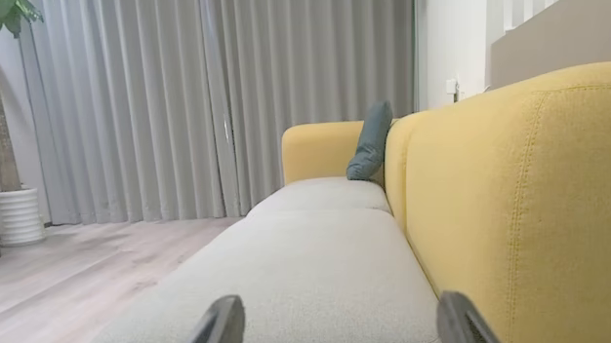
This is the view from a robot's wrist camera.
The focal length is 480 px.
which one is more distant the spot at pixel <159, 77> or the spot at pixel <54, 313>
It would be the spot at pixel <159, 77>.
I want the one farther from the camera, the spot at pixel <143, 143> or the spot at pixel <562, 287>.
The spot at pixel <143, 143> is further away.
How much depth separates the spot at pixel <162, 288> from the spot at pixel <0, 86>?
The spot at pixel <0, 86> is farther by 2.77 metres.
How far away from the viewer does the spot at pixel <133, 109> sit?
The spot at pixel <133, 109> sits about 4.01 metres away.
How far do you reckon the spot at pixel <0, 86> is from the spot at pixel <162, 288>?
Best guess: 3.43 metres.
